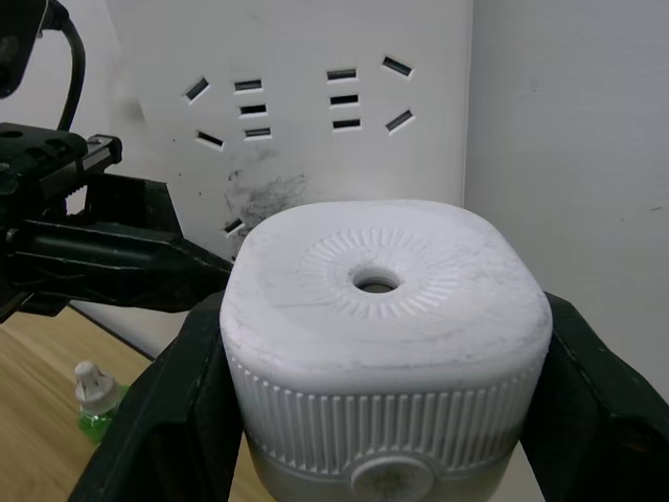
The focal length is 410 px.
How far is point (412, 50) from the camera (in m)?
0.091
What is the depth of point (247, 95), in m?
0.097
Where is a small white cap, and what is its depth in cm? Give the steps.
Pixel: (98, 391)
Edge pixels: (79, 363), (109, 410)
Size in pixels = sqrt((109 - 79)^2 + (410 - 363)^2) = 56 px
True size ≈ 4.3 cm
Depth = focal length * true size / size in pixels = 410 * 4.3 / 56 = 31.5 cm
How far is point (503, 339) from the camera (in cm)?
6.1
